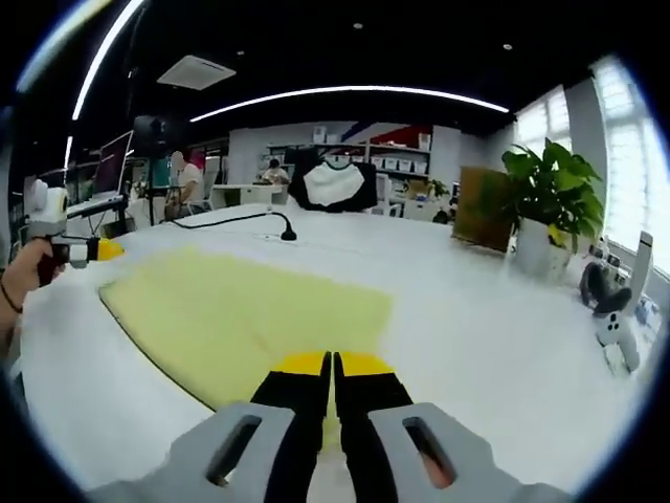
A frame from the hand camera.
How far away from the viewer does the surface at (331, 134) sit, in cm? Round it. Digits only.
500
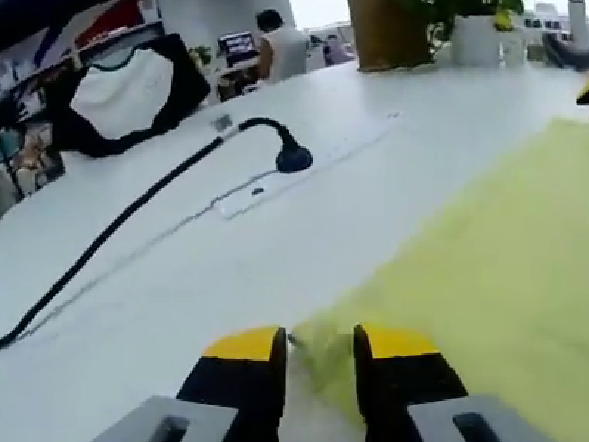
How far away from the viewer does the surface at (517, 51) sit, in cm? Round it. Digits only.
52
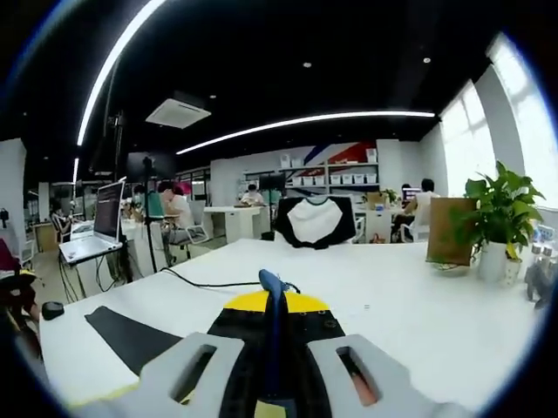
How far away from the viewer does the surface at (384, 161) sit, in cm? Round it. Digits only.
418
